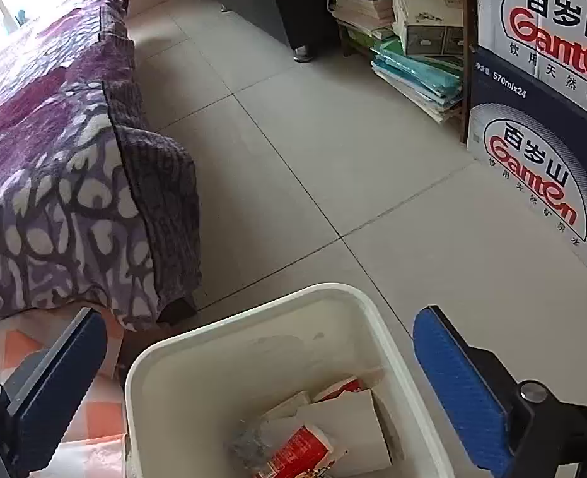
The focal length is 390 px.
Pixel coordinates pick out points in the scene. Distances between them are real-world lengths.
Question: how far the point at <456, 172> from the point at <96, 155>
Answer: 62.1cm

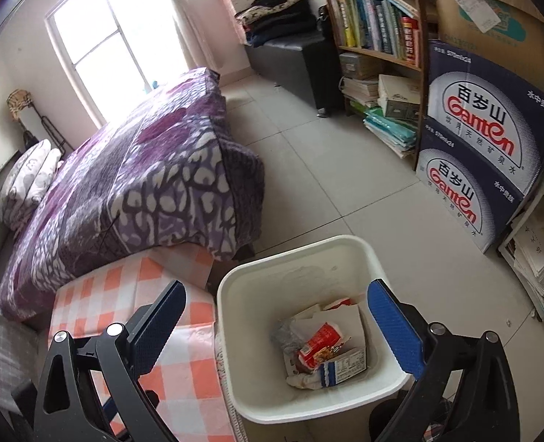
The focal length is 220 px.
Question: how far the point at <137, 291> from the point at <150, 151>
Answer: 33.1cm

